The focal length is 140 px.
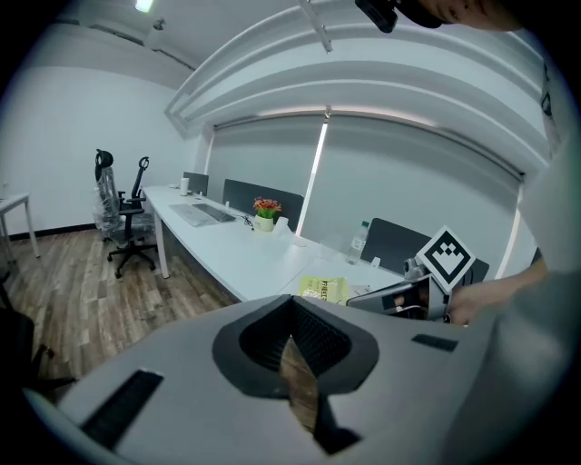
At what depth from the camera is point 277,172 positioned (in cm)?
123.6

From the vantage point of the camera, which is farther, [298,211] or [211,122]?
[211,122]

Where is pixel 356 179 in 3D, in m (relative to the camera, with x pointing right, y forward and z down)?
(0.479, 0.911, -0.359)

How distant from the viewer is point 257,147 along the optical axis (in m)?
1.326

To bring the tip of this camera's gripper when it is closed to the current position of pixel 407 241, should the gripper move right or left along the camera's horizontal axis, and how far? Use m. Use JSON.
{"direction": "right", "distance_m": 0.571}

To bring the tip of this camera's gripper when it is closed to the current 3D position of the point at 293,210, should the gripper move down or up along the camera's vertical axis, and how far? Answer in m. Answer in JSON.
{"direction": "up", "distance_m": 0.168}

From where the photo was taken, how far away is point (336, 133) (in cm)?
93.1

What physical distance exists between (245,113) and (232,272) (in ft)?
5.648

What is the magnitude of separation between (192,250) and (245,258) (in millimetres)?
198

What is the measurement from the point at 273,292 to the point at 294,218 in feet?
1.827

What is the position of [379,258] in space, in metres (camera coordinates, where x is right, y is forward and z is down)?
(0.468, 0.637, 0.156)

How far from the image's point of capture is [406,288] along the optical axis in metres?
0.142

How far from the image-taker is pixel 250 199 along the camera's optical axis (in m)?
1.009

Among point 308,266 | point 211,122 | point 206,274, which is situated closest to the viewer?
point 308,266

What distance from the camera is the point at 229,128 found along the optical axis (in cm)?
154.7

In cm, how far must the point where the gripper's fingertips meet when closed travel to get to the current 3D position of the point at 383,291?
14.2

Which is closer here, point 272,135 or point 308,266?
point 308,266

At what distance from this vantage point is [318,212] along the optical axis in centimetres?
108.6

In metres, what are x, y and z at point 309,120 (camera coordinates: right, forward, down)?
(0.165, 1.019, -0.955)

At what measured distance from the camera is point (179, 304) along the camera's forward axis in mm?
851

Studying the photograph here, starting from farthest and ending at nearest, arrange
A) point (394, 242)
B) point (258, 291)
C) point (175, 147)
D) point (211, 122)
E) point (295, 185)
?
point (175, 147) → point (211, 122) → point (295, 185) → point (394, 242) → point (258, 291)

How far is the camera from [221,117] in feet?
4.623

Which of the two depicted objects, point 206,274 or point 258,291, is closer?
point 258,291

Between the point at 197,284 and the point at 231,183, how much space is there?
1009 mm

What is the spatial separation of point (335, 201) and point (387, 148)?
0.547 m

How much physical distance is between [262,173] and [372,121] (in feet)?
3.529

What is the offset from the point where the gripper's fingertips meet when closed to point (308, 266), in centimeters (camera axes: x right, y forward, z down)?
(6.3, 41.9, 9.6)
